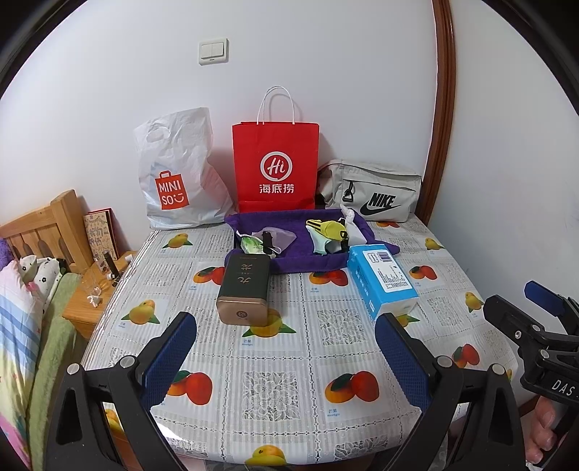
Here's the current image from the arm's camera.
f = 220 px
[request] How far from pixel x=338, y=352 is the grey waist bag at pixel x=373, y=193? Report lengths in centimetres. Round it. Number only.
[reply] 48
[request] camera to the red paper bag at pixel x=277, y=166 distance pls
Report lengths in centimetres. Round it. Number only.
[reply] 57
[request] How far does the camera sit from the blue-and-white tissue pack at pixel x=382, y=281? Report lengths in centimetres. Round it. Number only.
[reply] 37
[request] Please tell me whether the dark green tin at pixel x=246, y=288 or the white plastic bag at pixel x=177, y=173 is farther from the camera.
[reply] white plastic bag
